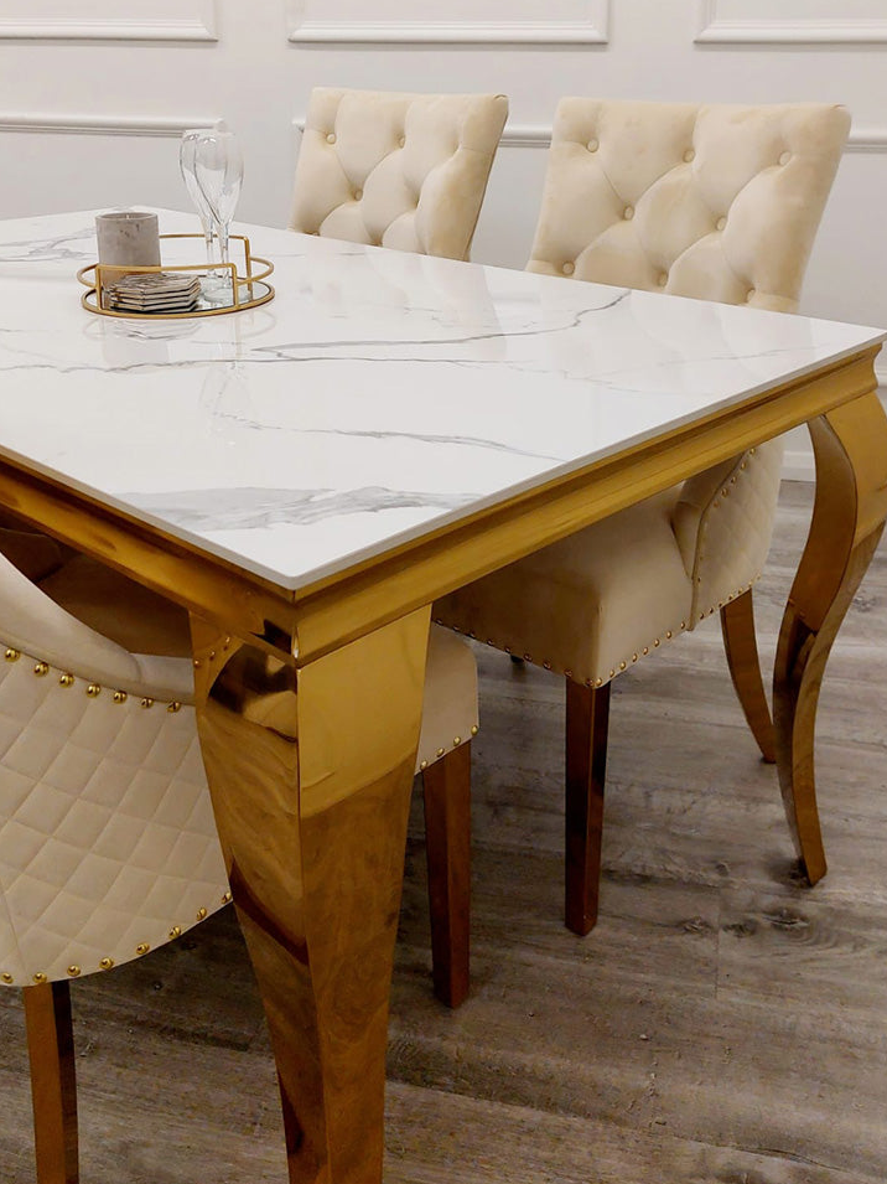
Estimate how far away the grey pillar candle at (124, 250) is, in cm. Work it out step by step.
Opposite edges: (117, 210), (117, 280)
Actual size ≈ 9.1 cm
Apparent size = 280 - 210 = 70 px
Focal length ≈ 1210 px
Distance = focal length * actual size / apparent size = 1210 * 9.1 / 70 = 157.3 cm
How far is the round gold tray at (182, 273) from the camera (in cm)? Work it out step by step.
Opposite edges: (76, 275), (273, 275)
Actual size ≈ 25.3 cm
Apparent size = 273 - 76 = 197 px
Distance = focal length * actual size / apparent size = 1210 * 25.3 / 197 = 155.4 cm
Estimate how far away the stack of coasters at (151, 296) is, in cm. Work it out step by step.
Opposite edges: (102, 293), (200, 293)
Actual size ≈ 12.2 cm
Apparent size = 200 - 102 = 98 px
Distance = focal length * actual size / apparent size = 1210 * 12.2 / 98 = 150.6 cm
